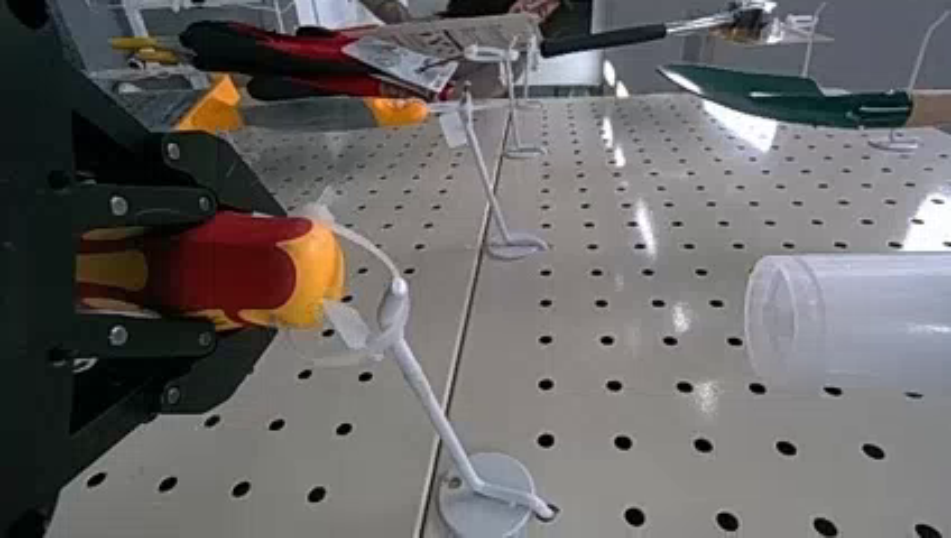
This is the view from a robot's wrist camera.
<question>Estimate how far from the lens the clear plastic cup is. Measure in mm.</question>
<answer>96 mm.</answer>
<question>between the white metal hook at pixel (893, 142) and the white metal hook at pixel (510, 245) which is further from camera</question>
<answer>The white metal hook at pixel (893, 142).</answer>
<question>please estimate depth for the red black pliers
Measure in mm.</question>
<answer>384 mm.</answer>
